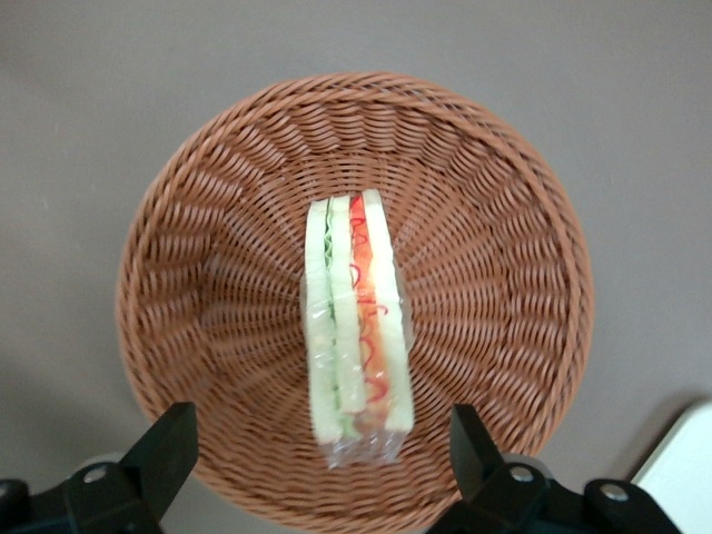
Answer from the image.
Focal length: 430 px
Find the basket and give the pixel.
[199, 279]
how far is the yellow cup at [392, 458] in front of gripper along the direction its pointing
I don't see a yellow cup.
